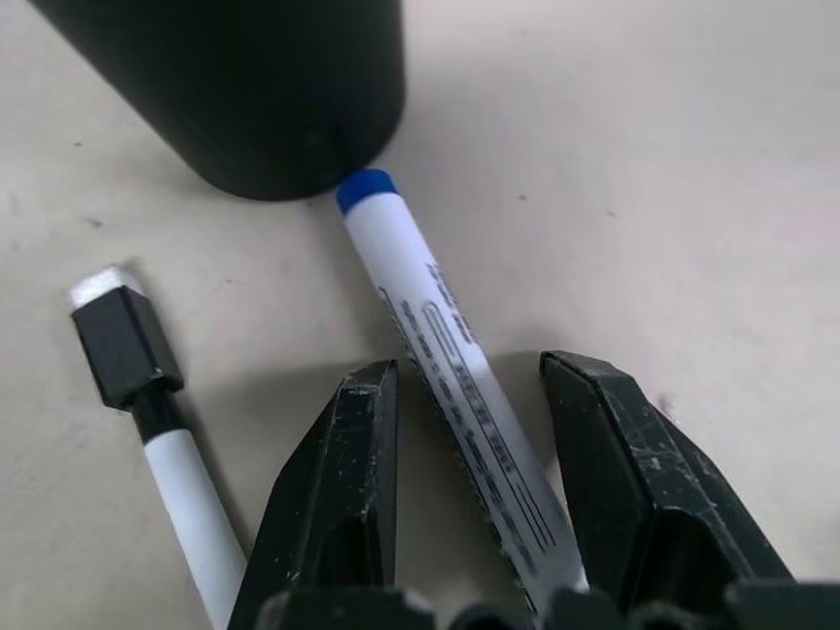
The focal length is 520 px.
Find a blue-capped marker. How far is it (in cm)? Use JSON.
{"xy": [529, 519], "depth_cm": 9.0}
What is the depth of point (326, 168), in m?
0.120
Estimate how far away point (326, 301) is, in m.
0.119
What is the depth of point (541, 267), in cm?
11.7
